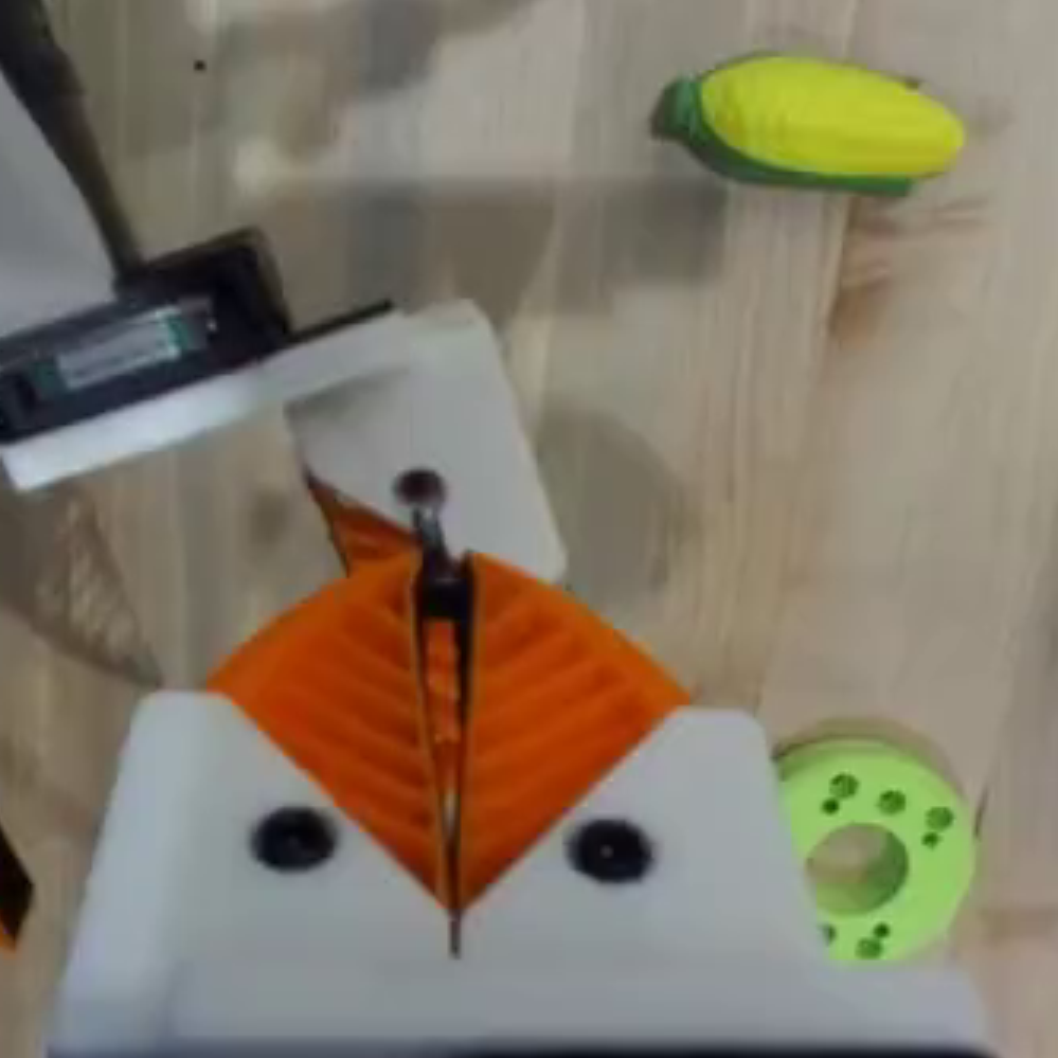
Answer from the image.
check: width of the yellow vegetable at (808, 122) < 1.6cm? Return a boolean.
False
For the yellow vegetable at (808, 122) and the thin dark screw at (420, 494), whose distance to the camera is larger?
The yellow vegetable.
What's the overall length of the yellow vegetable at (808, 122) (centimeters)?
8.9cm.
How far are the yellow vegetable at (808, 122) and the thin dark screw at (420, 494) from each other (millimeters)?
200mm.
